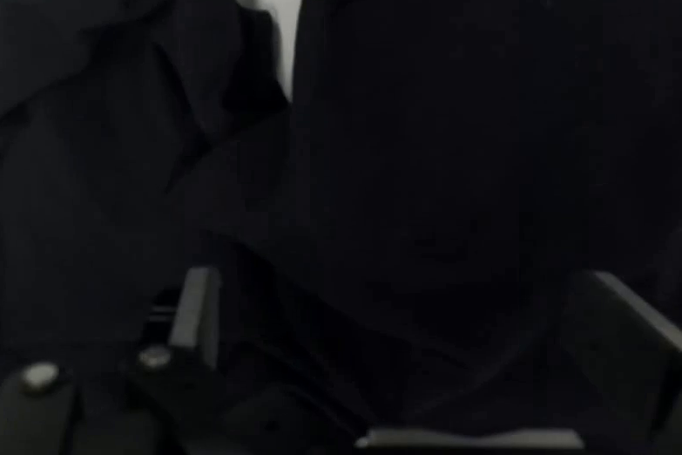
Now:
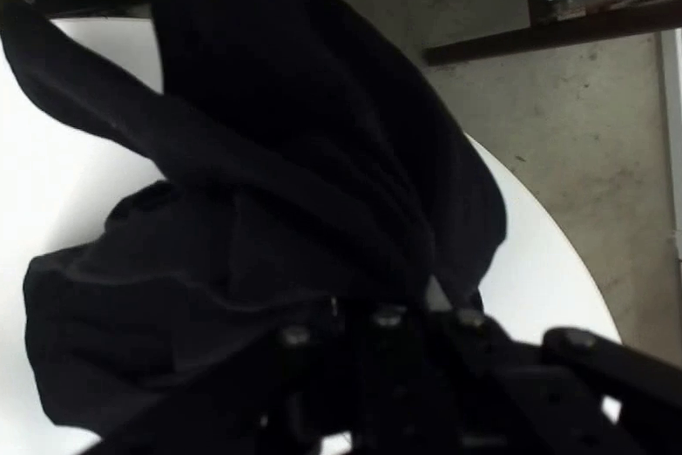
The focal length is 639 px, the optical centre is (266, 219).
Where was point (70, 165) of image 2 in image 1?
out of view
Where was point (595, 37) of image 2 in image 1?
out of view
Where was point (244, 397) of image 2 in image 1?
on the gripper
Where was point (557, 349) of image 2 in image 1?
on the gripper
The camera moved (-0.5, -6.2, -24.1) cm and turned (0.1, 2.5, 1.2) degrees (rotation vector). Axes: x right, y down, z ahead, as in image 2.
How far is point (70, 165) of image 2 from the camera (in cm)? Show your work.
Match in image 1: out of view, so can't triangulate
Depth ≈ 46.6 cm
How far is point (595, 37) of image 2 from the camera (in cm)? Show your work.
Match in image 1: out of view, so can't triangulate
Depth ≈ 76.7 cm
